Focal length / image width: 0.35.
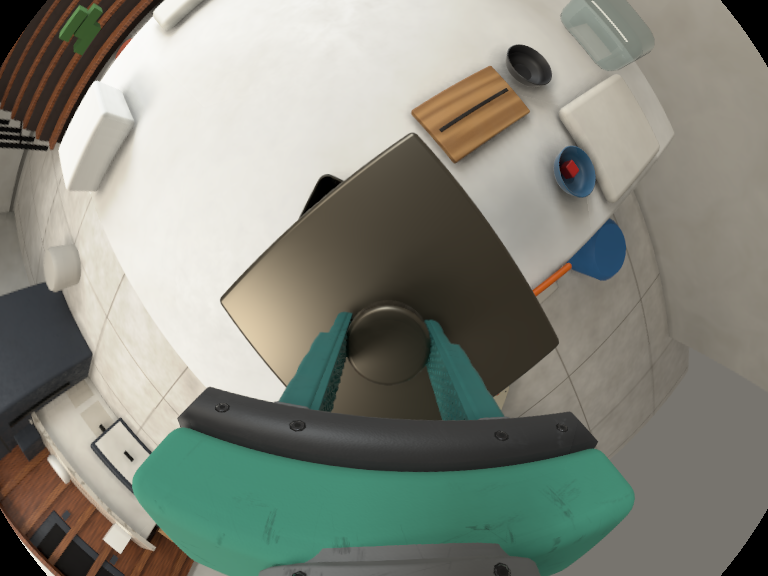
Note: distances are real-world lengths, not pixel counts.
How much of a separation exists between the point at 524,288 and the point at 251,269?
0.230 m

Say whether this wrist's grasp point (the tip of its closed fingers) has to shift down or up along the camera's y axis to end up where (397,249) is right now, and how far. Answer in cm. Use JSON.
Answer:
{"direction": "up", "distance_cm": 6.2}

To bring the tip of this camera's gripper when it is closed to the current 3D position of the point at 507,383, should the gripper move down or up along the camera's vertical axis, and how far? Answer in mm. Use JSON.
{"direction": "down", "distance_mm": 53}

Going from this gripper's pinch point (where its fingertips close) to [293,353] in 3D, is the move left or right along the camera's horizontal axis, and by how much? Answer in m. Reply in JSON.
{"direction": "left", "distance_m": 0.081}

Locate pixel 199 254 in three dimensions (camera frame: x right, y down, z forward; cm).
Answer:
(-40.3, -7.3, 48.4)

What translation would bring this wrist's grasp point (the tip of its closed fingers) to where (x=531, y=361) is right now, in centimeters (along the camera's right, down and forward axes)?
(13.0, 3.3, 0.3)

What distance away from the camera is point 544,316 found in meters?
0.203

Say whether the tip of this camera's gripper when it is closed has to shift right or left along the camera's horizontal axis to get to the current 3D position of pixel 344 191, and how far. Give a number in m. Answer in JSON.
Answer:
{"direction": "left", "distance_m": 0.033}

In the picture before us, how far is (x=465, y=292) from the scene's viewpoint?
0.203 m

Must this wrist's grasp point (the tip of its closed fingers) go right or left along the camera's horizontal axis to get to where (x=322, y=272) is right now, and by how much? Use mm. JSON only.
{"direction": "left", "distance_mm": 51}

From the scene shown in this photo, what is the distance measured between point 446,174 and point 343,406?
0.215 m

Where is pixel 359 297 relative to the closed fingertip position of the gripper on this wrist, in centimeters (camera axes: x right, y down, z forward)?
(-2.2, -2.6, 0.2)

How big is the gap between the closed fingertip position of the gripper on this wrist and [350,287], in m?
0.044

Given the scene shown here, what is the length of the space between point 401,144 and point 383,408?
0.222m

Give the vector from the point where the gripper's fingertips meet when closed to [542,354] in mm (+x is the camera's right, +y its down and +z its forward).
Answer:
(141, 27, 1)

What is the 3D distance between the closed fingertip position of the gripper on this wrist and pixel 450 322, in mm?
51

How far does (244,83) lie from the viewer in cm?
40.2

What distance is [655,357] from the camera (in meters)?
1.382

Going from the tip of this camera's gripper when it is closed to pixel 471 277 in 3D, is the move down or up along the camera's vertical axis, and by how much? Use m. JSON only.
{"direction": "up", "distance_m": 0.041}

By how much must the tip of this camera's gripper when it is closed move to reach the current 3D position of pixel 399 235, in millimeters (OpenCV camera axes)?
(9, -73, -7)
